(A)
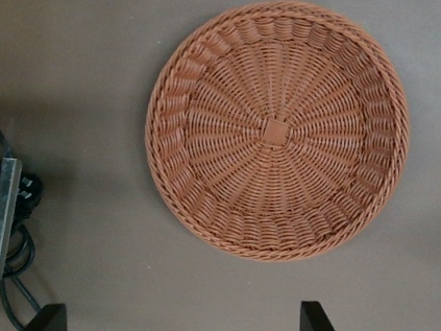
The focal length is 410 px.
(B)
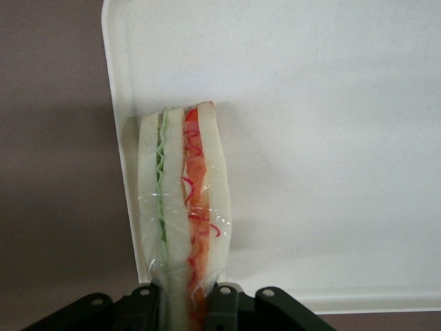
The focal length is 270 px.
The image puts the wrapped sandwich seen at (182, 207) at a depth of fourteen centimetres.
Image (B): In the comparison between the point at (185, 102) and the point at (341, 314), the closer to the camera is the point at (185, 102).
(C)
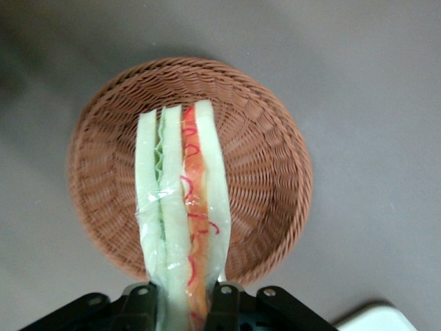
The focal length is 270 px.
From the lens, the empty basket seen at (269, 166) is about thirty-four centimetres away.
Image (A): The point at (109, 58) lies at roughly forty-nine centimetres from the camera.
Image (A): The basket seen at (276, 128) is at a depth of forty-eight centimetres.
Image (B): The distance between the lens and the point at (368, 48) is eighteen centimetres.
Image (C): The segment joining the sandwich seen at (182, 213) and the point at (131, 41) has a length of twenty-eight centimetres.
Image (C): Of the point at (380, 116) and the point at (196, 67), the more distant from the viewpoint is the point at (380, 116).
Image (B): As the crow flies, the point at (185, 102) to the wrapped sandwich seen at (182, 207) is eight centimetres.
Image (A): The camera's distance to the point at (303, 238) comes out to forty-nine centimetres.
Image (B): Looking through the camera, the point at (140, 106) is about nineteen centimetres away.
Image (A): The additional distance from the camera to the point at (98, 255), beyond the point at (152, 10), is seven centimetres.
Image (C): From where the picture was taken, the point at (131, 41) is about thirty-three centimetres away.
